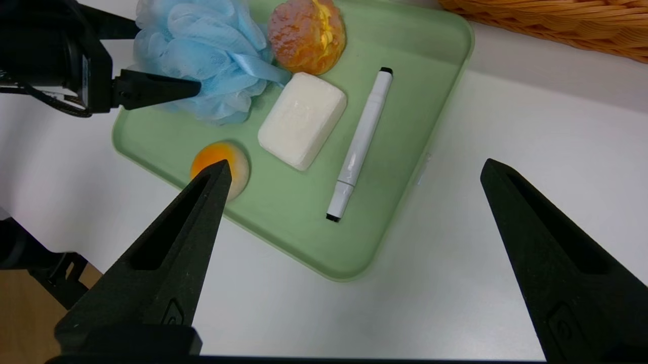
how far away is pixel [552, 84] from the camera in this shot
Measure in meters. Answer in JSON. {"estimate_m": 0.273}
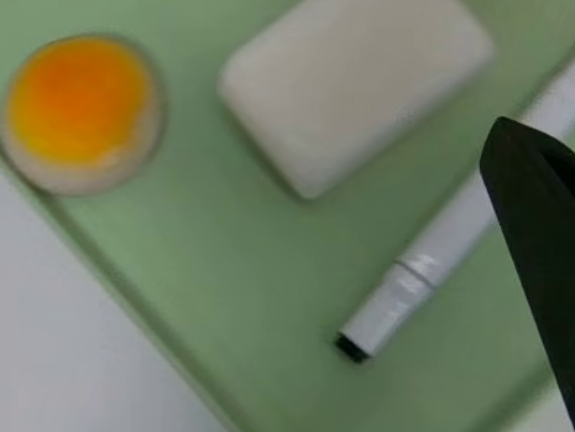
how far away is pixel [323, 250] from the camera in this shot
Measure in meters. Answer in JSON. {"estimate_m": 0.313}
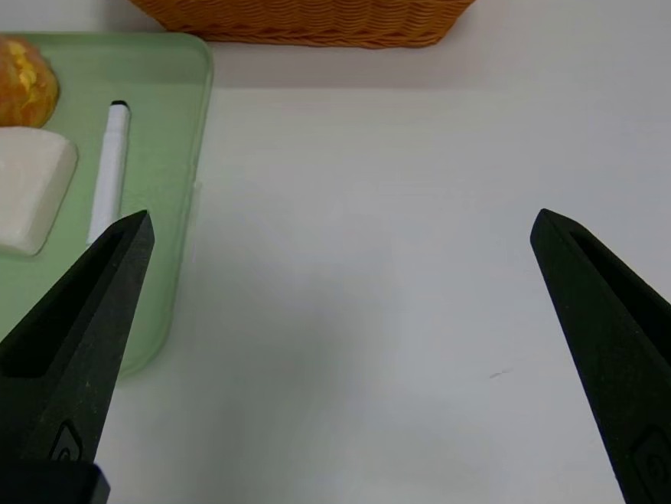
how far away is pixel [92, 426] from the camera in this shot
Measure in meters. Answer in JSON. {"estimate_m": 0.081}
